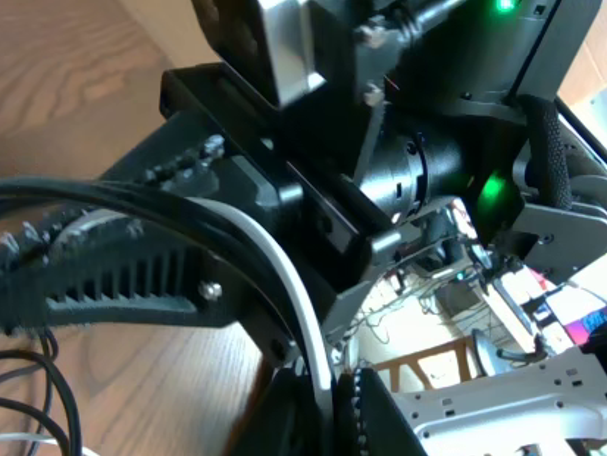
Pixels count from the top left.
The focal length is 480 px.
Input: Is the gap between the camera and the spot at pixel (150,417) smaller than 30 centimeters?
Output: no
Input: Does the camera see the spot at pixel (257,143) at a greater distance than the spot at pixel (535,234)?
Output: no
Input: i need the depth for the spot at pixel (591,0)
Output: 16.3 centimeters
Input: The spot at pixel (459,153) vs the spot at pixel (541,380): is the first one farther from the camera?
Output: no
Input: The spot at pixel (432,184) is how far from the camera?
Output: 19.6 centimeters
